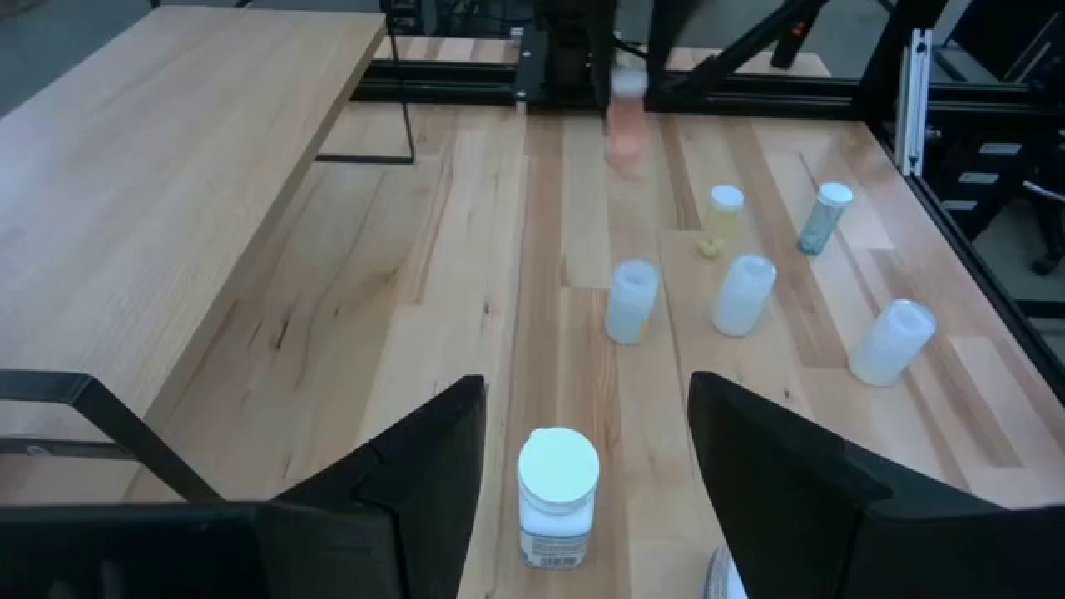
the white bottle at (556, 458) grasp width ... 3.6 cm
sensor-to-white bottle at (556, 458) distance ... 25.9 cm
